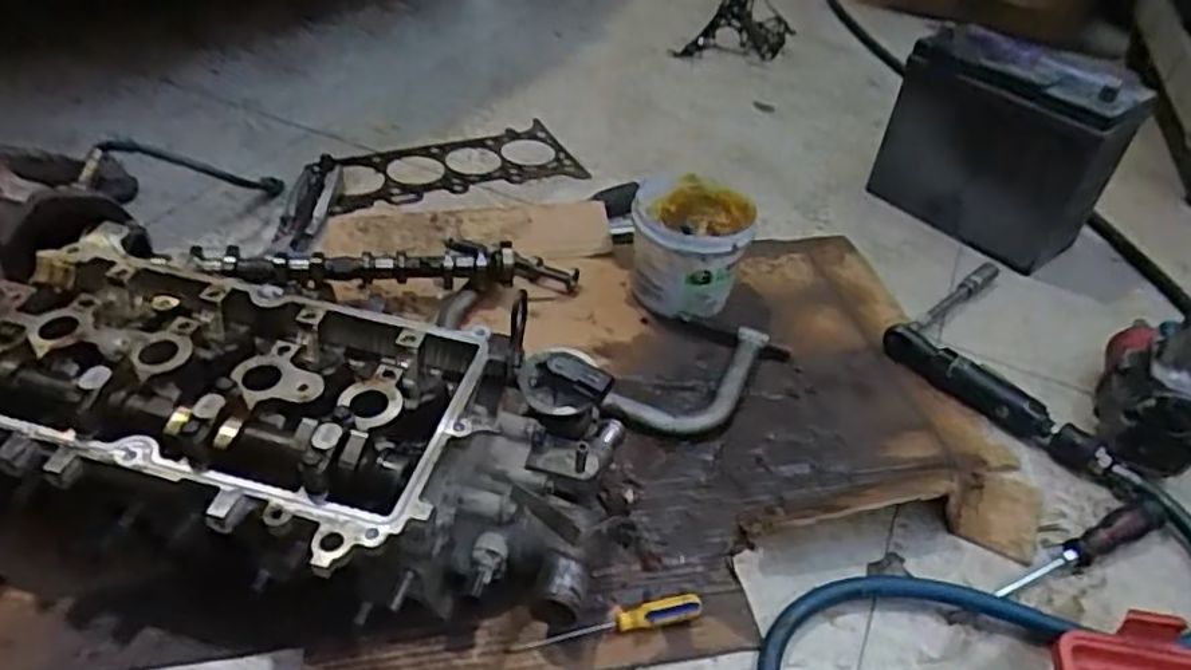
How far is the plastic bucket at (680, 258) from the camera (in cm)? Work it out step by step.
Edges: (676, 174), (676, 318)
Physical size across the view ≈ 14.9 cm
Apparent size = 318 - 174 = 144 px
Focal length ≈ 810 px
Depth = focal length * physical size / apparent size = 810 * 14.9 / 144 = 83.8 cm
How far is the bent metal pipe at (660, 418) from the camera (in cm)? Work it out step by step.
Edges: (611, 413), (767, 334)
Physical size across the view ≈ 15.9 cm
Apparent size = sqrt((767 - 611)^2 + (413 - 334)^2) = 175 px
Depth = focal length * physical size / apparent size = 810 * 15.9 / 175 = 73.6 cm
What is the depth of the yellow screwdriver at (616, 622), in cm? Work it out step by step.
Edges: (508, 647), (702, 611)
Physical size across the view ≈ 13.2 cm
Apparent size = sqrt((702 - 508)^2 + (647 - 611)^2) = 197 px
Depth = focal length * physical size / apparent size = 810 * 13.2 / 197 = 54.3 cm
